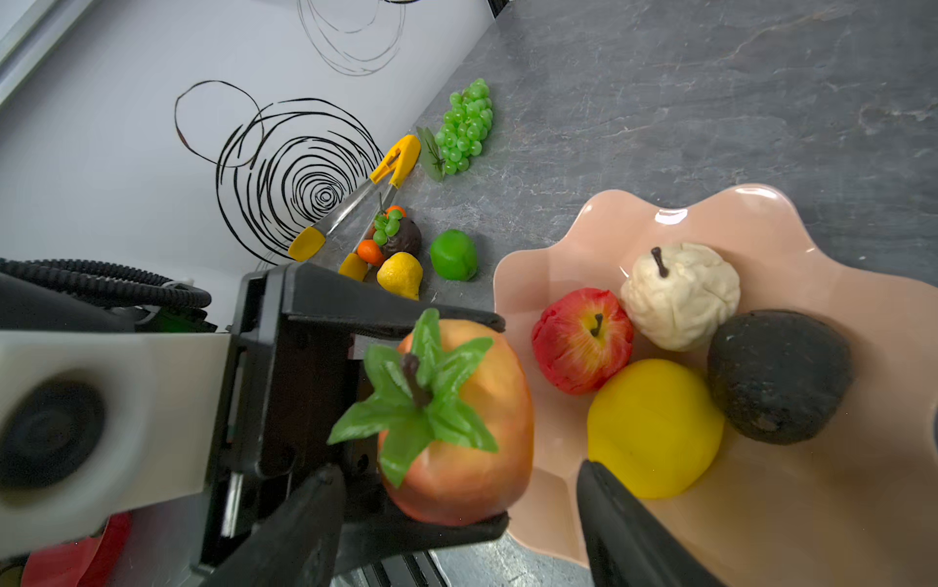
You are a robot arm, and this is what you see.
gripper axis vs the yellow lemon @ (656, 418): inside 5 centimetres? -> No.
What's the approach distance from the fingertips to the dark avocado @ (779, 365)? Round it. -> About 6 centimetres.
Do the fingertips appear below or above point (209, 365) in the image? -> Below.
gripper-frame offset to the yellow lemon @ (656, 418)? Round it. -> Right 11 centimetres / down 6 centimetres / forward 7 centimetres.
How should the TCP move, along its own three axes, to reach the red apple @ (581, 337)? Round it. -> Right 8 centimetres / down 3 centimetres / forward 12 centimetres.
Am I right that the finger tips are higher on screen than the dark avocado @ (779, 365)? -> No.
